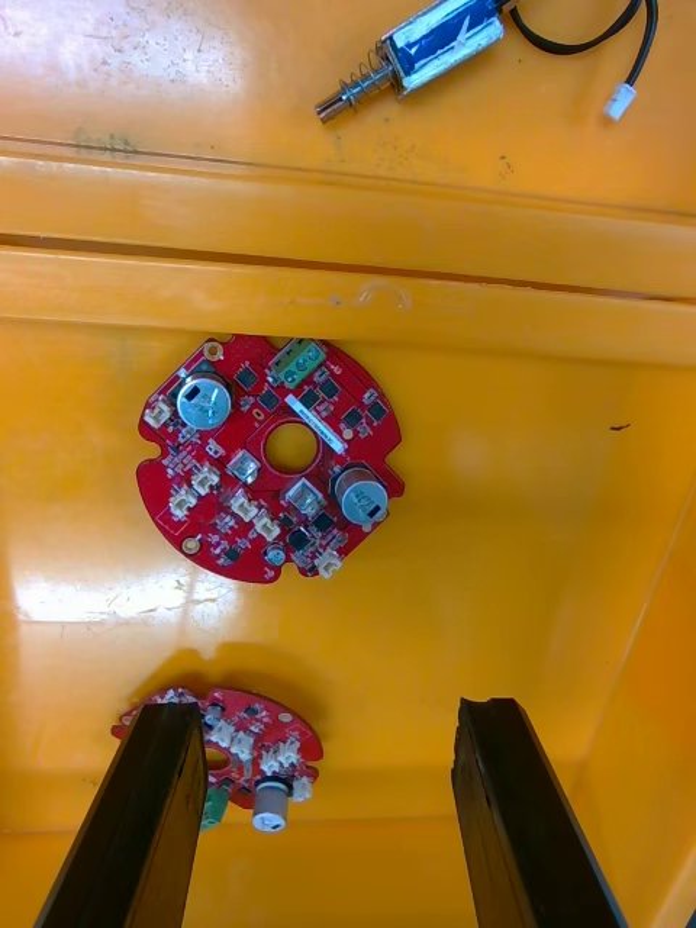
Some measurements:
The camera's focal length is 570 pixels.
* **depth of the circuit board at (213,485):** 197 millimeters
* **width (the circuit board at (213,485)):** 80 millimeters
